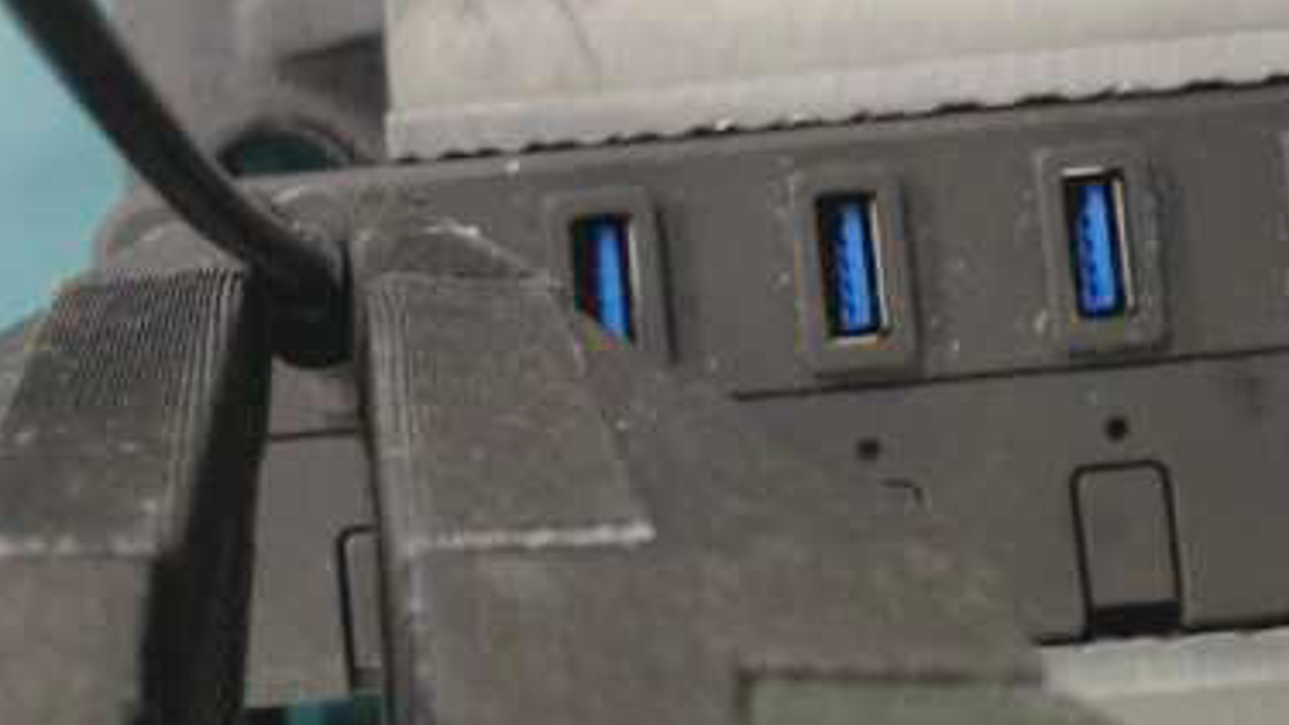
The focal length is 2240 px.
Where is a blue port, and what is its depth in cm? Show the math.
Location: (847, 218)
Edge pixels: (844, 199), (859, 335)
Apparent span = √((859 − 844)² + (335 − 199)²) = 137 px
Real span ≈ 1.1 cm
Depth = focal length × real span ÷ apparent span = 2240 × 1.1 ÷ 137 = 18.0 cm
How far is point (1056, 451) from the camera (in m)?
0.175
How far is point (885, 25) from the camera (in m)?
0.178
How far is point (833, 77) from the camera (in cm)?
17.8
